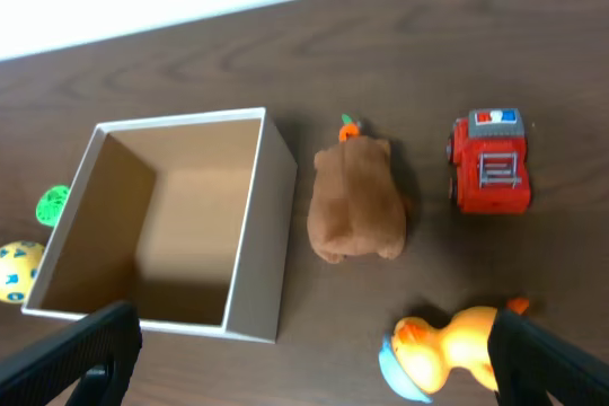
Please say distance from gripper finger tip until the plush at pixel (355,218).
The gap between the jaw tips and the plush at pixel (355,218) is about 19.7 cm.
How far must the end effector move forward until its tips are level with the red toy car?
Along the tool axis, the red toy car sits beyond the tool tip by 21.1 cm.
How long is a straight line from the fingertips to the blue-lettered yellow ball?
The Euclidean distance from the gripper fingertips to the blue-lettered yellow ball is 41.6 cm.
Is the tool tip left of the red toy car? Write 1 for yes and 0 for no.
1
